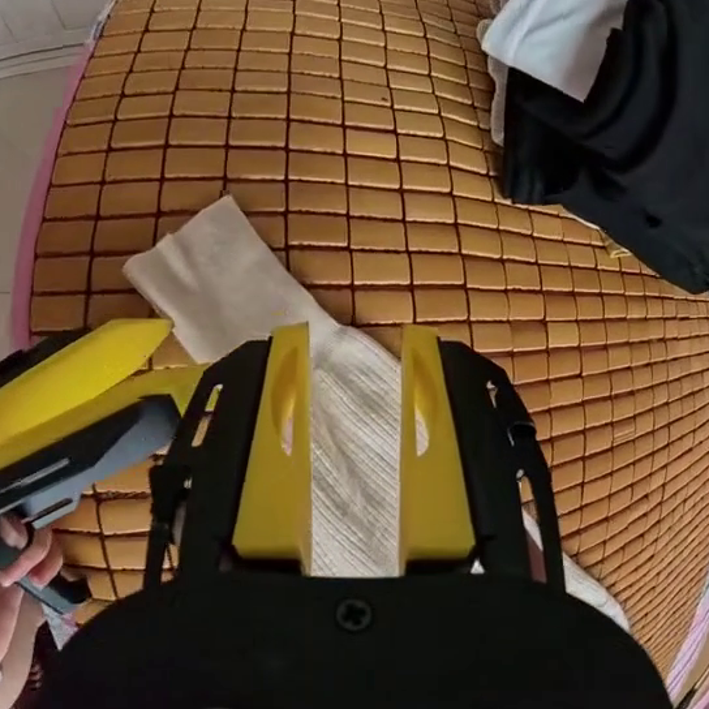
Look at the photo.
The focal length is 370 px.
Say the depth of the spot at (518, 193).
~0.211 m
What's the depth of the spot at (253, 13) in this frame?
~0.183 m
Along the viewing direction, how far away is the spot at (129, 558)?
~0.151 m
Please report the distance between the lens and the spot at (162, 117).
~0.167 m
The spot at (450, 310) — depth?
~0.207 m
What's the depth of the spot at (318, 111) in this frame?
~0.192 m
